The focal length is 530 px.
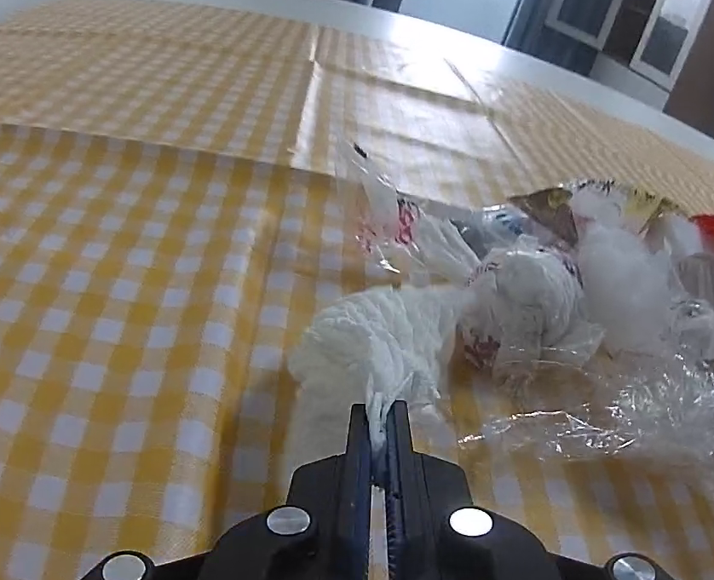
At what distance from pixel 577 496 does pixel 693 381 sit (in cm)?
6.2

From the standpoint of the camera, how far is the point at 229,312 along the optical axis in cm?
19.4

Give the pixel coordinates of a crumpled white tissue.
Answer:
(379,338)

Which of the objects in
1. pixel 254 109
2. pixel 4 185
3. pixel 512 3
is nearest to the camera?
pixel 4 185

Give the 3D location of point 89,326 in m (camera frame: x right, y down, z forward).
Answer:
(-0.098, 0.013, 0.173)

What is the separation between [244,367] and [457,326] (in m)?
0.082

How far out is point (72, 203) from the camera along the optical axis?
0.226 metres

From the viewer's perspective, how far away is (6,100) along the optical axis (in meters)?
0.295

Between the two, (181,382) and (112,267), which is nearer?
(181,382)

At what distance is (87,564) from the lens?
108mm

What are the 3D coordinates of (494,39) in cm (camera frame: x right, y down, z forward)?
(95.2, -176.3, 328.8)

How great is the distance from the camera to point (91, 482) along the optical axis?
128 millimetres

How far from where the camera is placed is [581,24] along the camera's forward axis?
109.31 inches

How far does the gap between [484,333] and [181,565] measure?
14.8 centimetres

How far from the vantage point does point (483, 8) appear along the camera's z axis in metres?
3.168

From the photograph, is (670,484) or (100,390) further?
(670,484)

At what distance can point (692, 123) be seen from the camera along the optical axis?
2.161 m

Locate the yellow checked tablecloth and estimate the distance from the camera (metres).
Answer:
(29, 278), 0.182 metres

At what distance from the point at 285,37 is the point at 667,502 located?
1.980 feet
